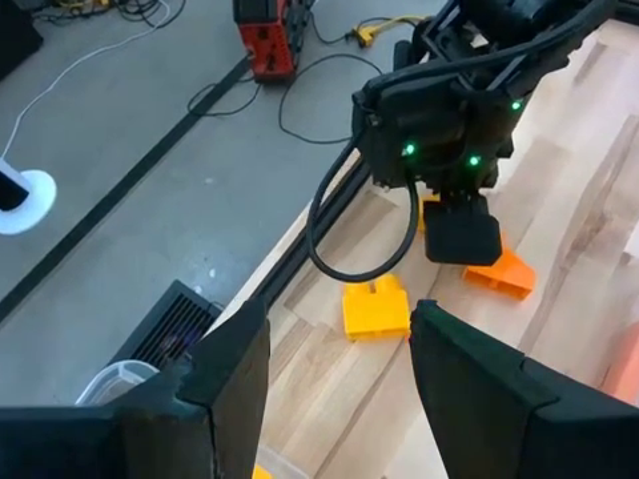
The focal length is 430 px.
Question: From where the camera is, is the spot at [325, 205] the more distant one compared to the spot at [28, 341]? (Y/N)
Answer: N

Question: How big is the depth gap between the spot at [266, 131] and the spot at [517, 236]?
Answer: 48.0 in

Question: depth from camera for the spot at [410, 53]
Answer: 13.2 in

